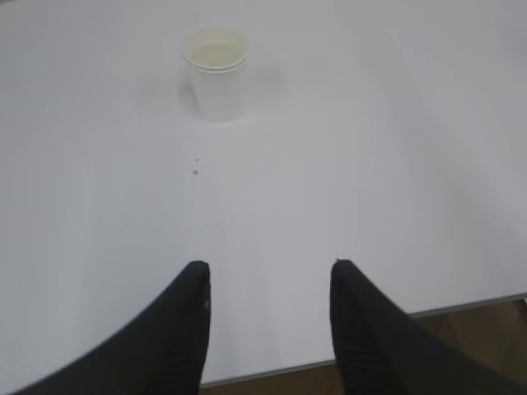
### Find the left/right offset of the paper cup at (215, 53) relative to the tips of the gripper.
Left: 59 mm.

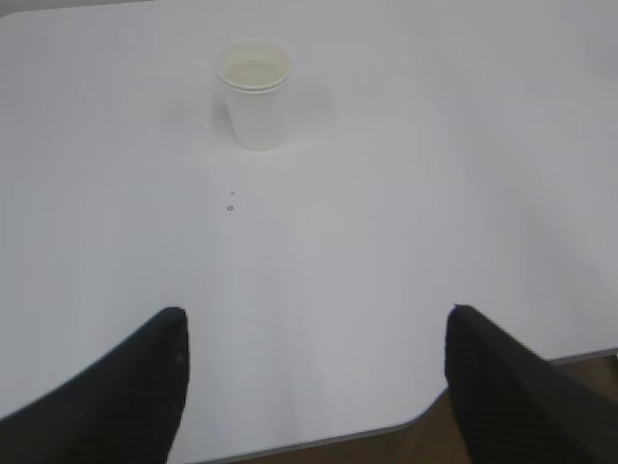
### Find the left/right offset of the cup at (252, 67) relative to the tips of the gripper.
Left: 60 mm.

